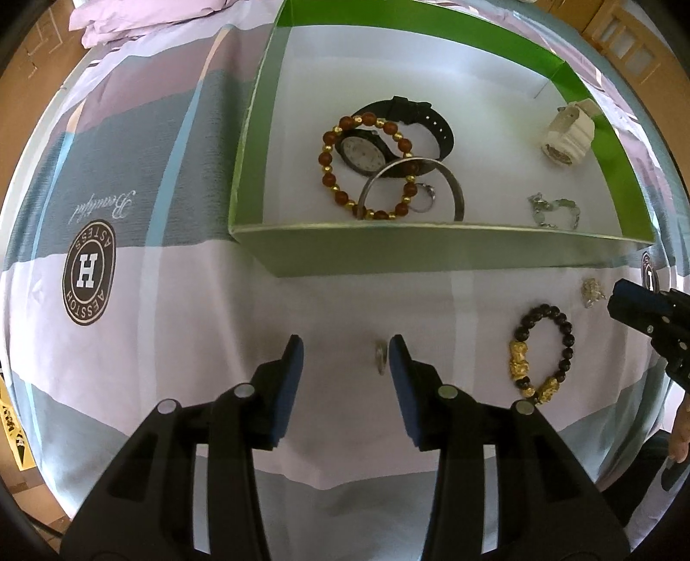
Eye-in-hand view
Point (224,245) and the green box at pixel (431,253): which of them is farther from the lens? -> Point (224,245)
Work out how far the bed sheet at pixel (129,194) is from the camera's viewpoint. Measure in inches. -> 5.8 in
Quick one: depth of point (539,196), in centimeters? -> 16.4 cm
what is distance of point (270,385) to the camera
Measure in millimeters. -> 81 mm
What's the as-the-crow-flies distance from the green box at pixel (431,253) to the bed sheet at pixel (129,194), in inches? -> 8.3 in
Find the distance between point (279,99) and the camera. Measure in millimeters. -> 167 mm
